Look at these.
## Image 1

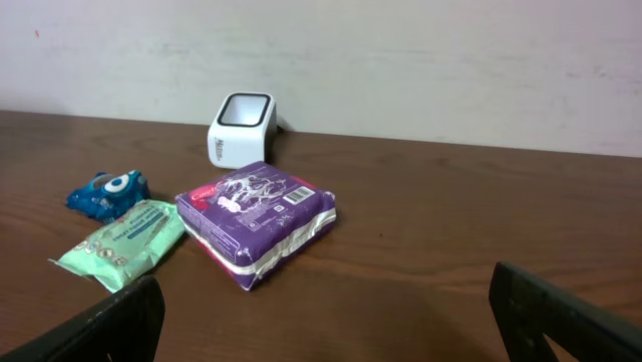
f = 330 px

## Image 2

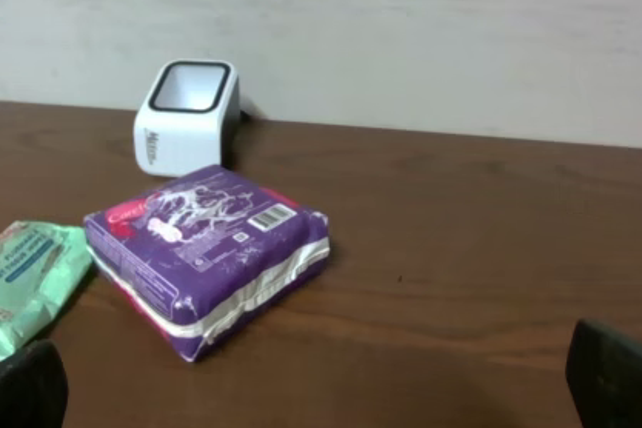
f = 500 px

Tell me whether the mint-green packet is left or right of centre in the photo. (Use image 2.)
left

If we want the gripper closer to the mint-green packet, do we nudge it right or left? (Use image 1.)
left

